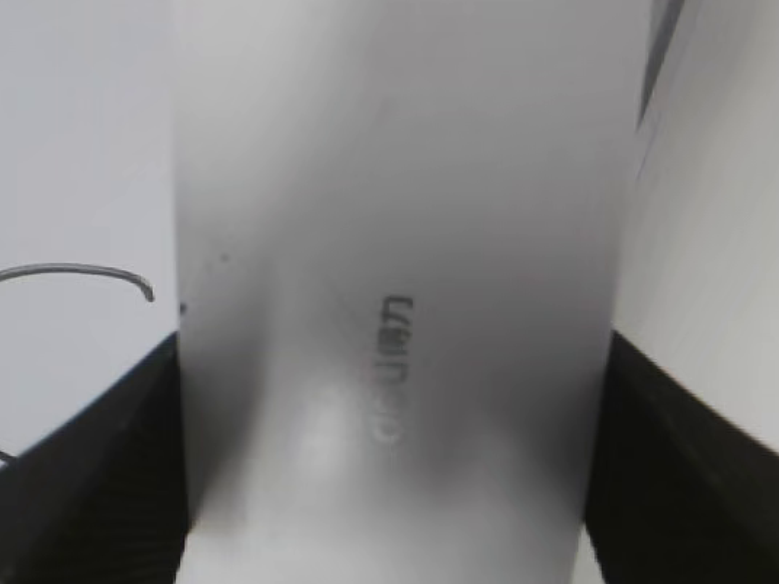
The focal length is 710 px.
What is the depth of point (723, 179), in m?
0.210
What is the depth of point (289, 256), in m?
0.102
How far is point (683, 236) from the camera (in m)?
0.215
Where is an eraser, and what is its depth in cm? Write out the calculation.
Location: (404, 192)
Opposite edges: (178, 249), (618, 249)
Span in the image = 618 - 178 = 440 px
True span ≈ 6.3 cm
Depth = focal length * true span / span in the image = 710 * 6.3 / 440 = 10.2 cm
